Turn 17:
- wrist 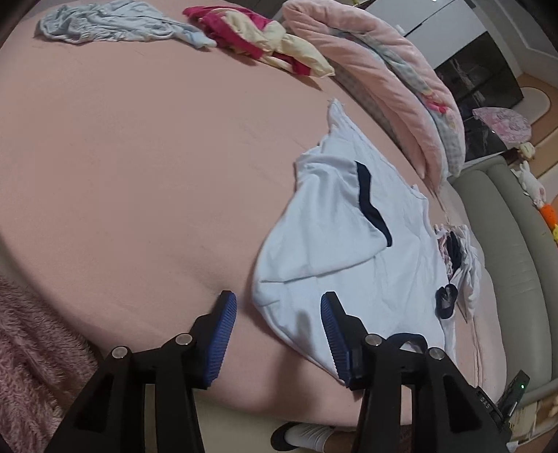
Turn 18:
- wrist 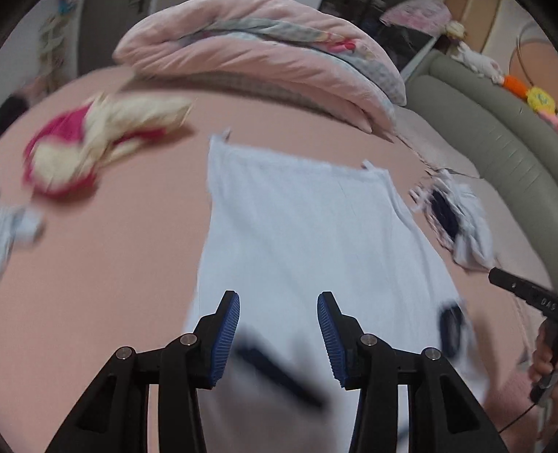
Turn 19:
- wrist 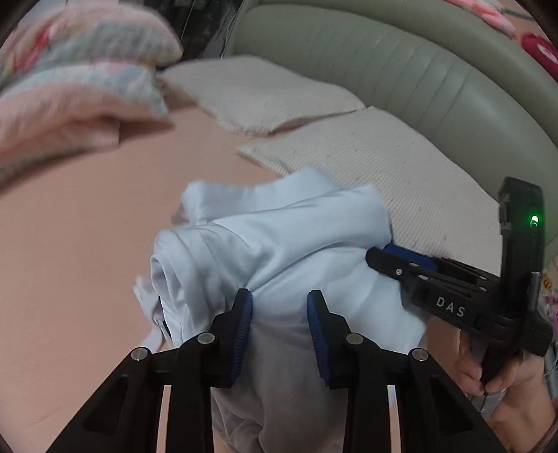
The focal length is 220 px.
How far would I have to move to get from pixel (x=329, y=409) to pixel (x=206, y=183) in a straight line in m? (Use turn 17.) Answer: Pixel (x=329, y=409) and pixel (x=206, y=183) sit about 0.184m from each other.
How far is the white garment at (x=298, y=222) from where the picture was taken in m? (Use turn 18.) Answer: The estimated depth of the white garment at (x=298, y=222) from the camera is 0.286m.
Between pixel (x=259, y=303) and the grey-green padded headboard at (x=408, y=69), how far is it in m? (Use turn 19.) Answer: Pixel (x=259, y=303) lies at a distance from the grey-green padded headboard at (x=408, y=69) of about 0.710m.
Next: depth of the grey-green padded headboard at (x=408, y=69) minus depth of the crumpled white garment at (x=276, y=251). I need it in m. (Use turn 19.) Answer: Along the optical axis, the grey-green padded headboard at (x=408, y=69) is offset behind the crumpled white garment at (x=276, y=251) by 0.305m.
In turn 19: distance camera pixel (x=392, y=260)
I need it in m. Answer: The distance from the camera to pixel (x=392, y=260) is 0.132m.
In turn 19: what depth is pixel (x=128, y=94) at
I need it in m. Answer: Pixel (x=128, y=94) appears at a camera distance of 0.289m.
